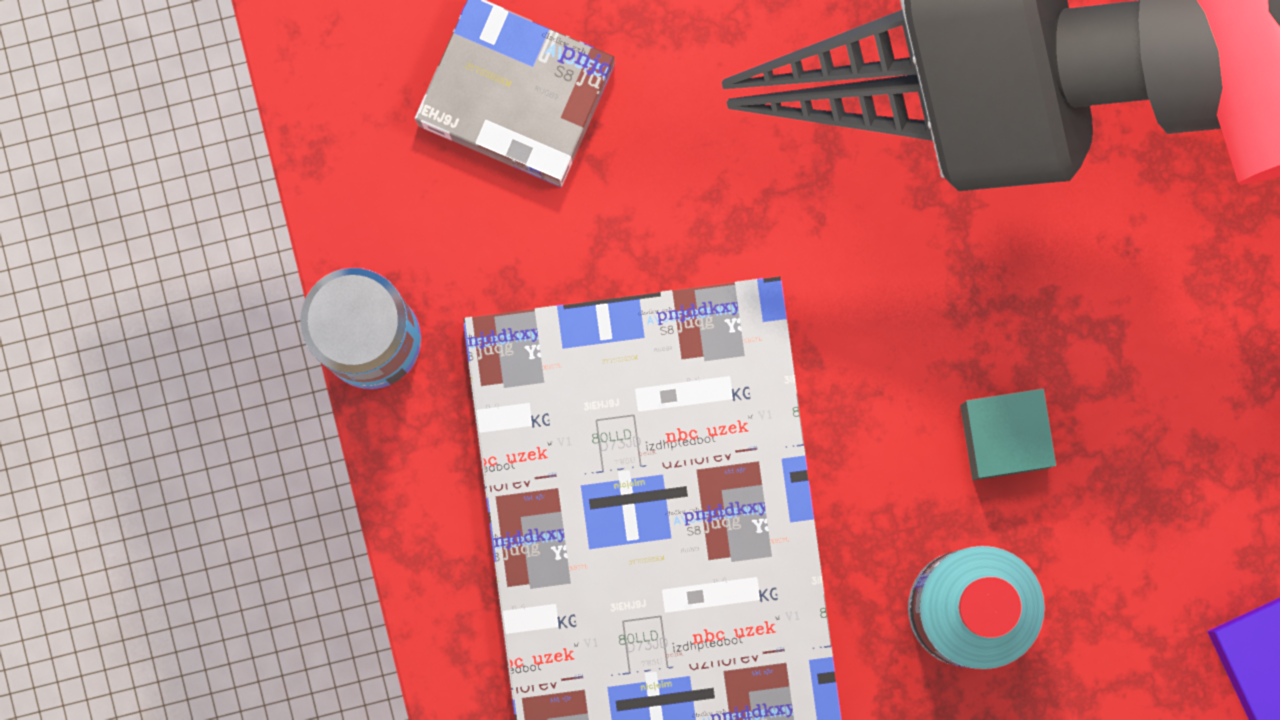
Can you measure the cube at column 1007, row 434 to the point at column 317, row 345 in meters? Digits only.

0.37

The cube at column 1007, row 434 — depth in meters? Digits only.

1.99

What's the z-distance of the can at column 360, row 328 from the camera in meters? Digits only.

1.90

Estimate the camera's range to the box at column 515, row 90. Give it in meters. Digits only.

2.01

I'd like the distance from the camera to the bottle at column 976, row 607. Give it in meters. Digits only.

1.88

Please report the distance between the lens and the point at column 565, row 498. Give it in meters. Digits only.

2.00

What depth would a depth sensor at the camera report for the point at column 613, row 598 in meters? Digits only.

2.00

